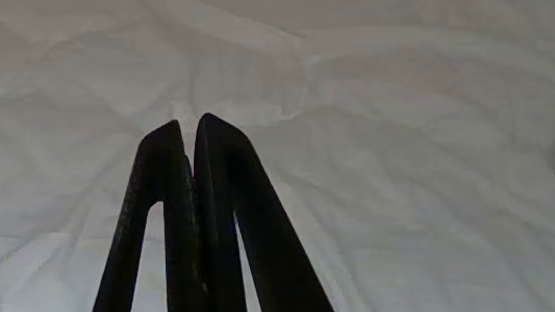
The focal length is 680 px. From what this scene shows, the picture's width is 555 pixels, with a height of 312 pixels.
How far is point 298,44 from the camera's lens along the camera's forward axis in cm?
77.7

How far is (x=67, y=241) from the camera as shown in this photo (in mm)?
526

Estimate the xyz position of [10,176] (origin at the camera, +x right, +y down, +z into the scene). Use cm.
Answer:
(-23.7, 1.8, 57.2)

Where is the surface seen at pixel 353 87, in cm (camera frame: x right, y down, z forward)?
(7.3, -7.0, 73.0)

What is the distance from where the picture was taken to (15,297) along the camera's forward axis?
19.18 inches

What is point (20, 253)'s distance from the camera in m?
0.51

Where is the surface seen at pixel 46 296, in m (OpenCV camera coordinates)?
(-0.175, 0.108, 0.490)

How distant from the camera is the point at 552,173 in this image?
67.0 centimetres

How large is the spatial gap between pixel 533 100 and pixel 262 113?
0.27m

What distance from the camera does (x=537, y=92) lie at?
75.9 centimetres

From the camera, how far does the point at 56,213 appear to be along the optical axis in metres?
0.55

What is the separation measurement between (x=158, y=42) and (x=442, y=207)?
0.35 meters

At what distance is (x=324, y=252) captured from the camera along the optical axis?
564mm

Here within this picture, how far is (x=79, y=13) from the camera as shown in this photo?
2.566 feet
